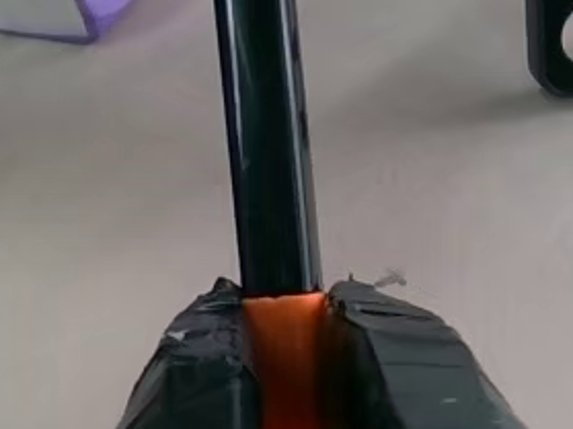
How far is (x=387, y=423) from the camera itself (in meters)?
0.07

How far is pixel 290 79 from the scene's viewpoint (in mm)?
98

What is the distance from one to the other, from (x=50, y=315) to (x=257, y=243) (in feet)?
0.52

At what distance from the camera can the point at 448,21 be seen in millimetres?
300

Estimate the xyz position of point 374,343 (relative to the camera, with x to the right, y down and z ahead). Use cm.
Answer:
(0.8, 1.2, 7.8)

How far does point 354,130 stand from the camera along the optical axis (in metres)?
0.27

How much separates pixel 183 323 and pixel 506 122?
201 mm

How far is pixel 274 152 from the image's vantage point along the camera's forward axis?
0.10 m

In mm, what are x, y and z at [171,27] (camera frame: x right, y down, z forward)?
(-46, -74, 320)

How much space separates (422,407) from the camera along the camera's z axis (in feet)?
0.22

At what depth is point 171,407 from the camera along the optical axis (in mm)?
67

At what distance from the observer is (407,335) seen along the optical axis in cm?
8.0

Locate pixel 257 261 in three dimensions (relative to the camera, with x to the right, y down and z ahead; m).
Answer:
(-0.004, 0.006, 0.095)

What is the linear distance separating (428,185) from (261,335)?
16.8 centimetres

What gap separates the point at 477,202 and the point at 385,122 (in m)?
0.04

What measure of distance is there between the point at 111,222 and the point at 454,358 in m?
0.20

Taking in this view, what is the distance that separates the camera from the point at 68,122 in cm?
29.2
